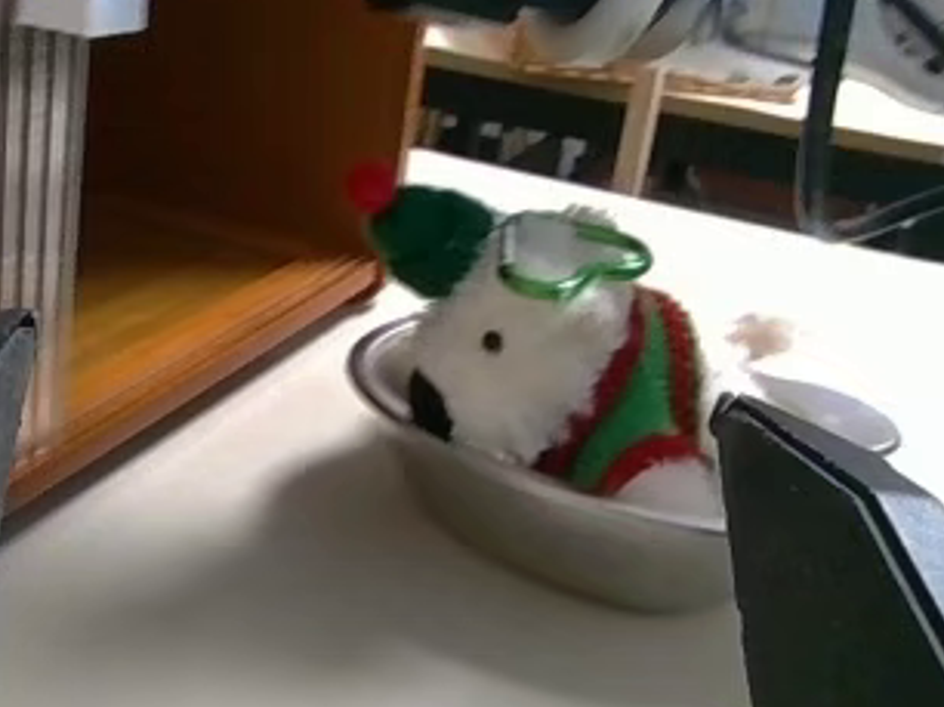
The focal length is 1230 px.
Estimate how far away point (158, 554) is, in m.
0.341
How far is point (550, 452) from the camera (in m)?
0.341
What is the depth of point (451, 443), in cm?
34.5
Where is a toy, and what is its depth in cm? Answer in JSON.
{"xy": [563, 368], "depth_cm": 33.0}
